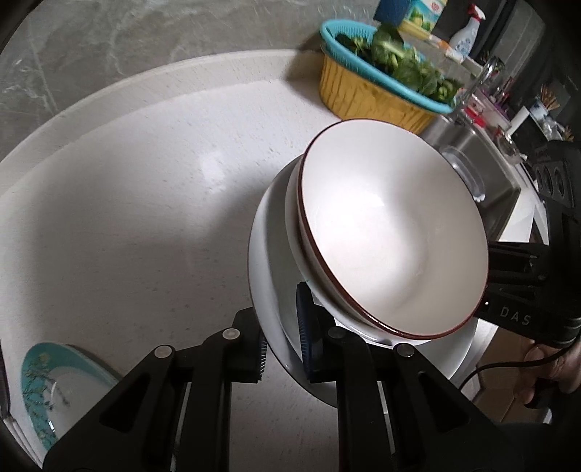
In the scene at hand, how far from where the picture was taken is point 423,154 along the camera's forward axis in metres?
0.148

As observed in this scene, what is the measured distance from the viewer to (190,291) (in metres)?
0.182

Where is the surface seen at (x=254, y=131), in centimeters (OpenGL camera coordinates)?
(-4.0, 13.4, -27.2)

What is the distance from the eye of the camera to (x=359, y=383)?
0.052m

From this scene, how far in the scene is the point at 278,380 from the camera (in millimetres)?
168

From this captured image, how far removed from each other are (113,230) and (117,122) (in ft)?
0.643

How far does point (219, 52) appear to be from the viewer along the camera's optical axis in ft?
0.811

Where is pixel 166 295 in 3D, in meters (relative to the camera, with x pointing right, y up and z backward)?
(-0.106, -0.054, -0.177)

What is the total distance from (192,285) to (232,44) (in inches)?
13.29

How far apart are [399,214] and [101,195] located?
31.1 cm

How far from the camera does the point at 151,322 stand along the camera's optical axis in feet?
0.546

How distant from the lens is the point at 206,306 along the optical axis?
0.589 feet

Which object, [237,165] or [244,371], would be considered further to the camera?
[237,165]

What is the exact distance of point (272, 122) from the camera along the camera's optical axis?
0.940 ft

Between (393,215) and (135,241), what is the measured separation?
23.5 centimetres

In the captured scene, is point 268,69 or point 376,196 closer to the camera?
point 376,196

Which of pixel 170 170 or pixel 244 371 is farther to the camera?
pixel 170 170
